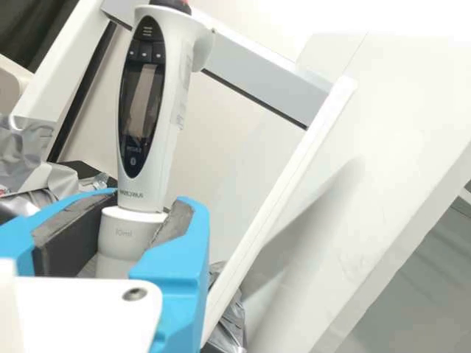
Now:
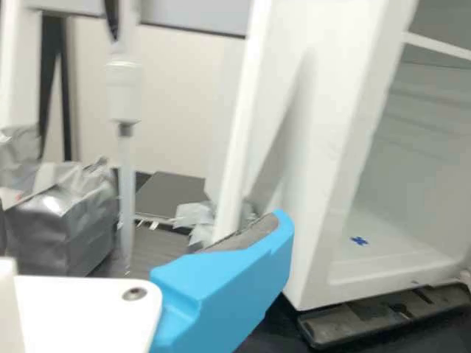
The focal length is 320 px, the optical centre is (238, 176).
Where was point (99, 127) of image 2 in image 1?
[103, 128]
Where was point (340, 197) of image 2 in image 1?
[343, 324]
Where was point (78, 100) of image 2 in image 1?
[93, 95]
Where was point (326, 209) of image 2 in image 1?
[324, 331]
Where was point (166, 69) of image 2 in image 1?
[190, 100]
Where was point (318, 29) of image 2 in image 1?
[372, 145]
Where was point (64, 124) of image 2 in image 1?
[68, 111]
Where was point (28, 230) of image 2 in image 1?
out of view
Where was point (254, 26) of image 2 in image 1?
[318, 122]
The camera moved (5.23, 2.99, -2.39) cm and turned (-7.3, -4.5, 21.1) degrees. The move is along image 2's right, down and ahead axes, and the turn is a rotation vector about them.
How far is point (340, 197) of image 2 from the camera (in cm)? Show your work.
Match in image 1: (343, 324)
Lens distortion: small
With the camera's turn undone = (343, 324) rotated by (7.3, 4.5, -21.1) degrees = (405, 231)
Shift in x = 405 − 340 = 65 px
Pixels from centre = 405 − 238 = 167 px
Depth = (focal length × move right − pixels from centre × move ahead) / shift = (320 × 5.23 − 167 × (-2.39)) / 65 = (1673.6 − (-399.13)) / 65 = 2072.73 / 65 = 31.9 cm
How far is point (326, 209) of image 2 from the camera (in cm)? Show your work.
Match in image 1: (324, 331)
Lens distortion: small
With the camera's turn undone = (324, 331) rotated by (7.3, 4.5, -21.1) degrees = (389, 244)
Shift in x = 389 − 326 = 63 px
Pixels from centre = 389 − 238 = 151 px
Depth = (focal length × move right − pixels from centre × move ahead) / shift = (320 × 5.23 − 151 × (-2.39)) / 63 = (1673.6 − (-360.89)) / 63 = 2034.49 / 63 = 32.3 cm
